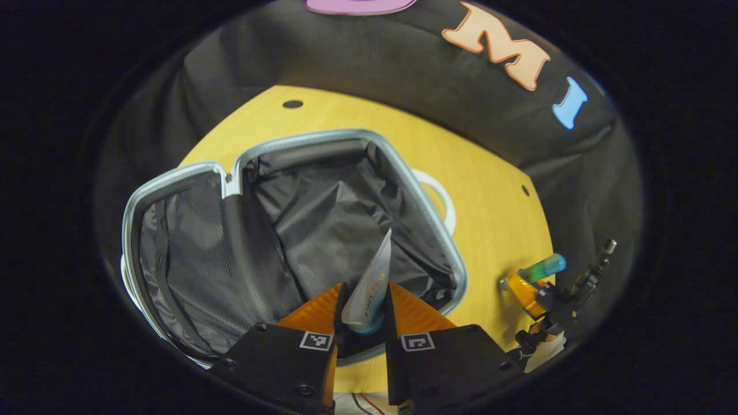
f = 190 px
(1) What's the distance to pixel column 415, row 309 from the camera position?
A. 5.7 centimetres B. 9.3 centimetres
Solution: B. 9.3 centimetres
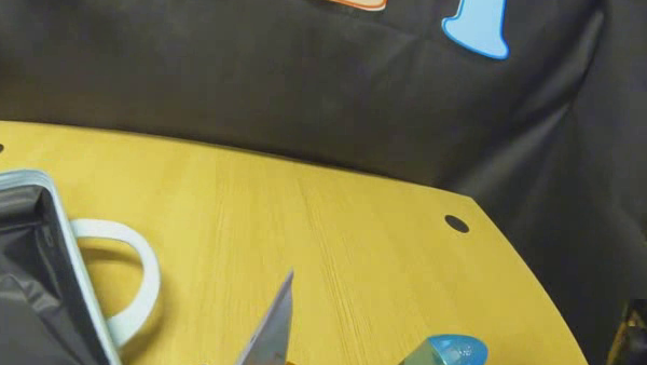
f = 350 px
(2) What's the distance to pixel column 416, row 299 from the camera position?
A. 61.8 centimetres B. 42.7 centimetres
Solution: B. 42.7 centimetres
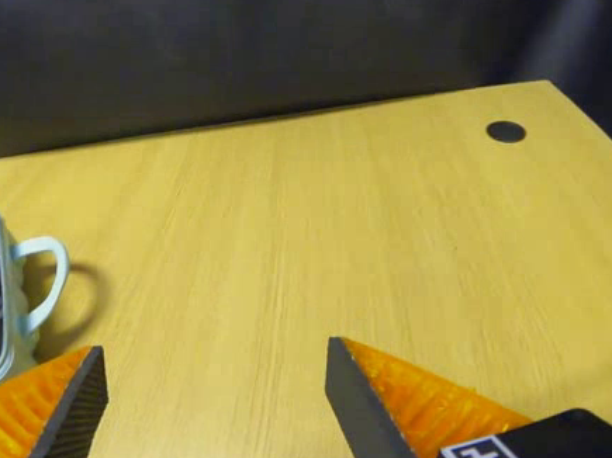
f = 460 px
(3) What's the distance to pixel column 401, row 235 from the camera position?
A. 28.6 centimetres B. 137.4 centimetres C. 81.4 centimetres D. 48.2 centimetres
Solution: D. 48.2 centimetres
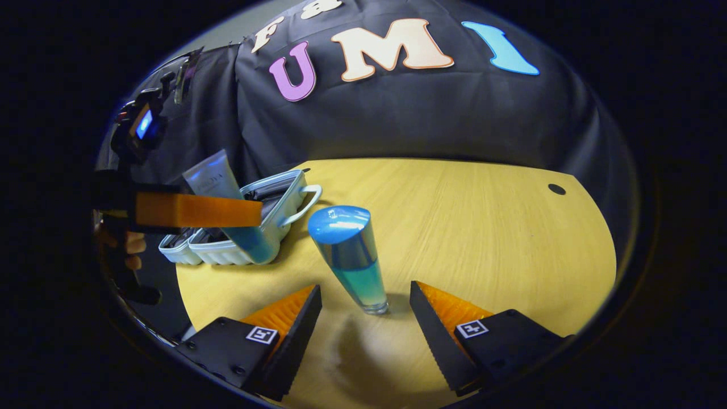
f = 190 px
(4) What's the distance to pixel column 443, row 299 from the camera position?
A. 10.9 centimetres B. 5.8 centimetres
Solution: A. 10.9 centimetres
